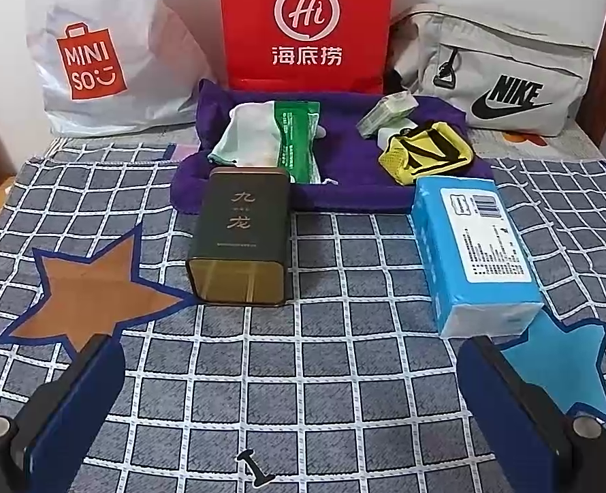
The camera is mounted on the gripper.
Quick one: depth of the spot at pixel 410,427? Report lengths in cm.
29 cm
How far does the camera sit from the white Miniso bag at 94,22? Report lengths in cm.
39 cm
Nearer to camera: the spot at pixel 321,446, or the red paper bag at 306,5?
The spot at pixel 321,446
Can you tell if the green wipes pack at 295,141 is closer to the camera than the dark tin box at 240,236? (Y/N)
N
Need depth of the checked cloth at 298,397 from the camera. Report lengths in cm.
31 cm
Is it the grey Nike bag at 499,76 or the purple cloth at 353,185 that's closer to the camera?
The purple cloth
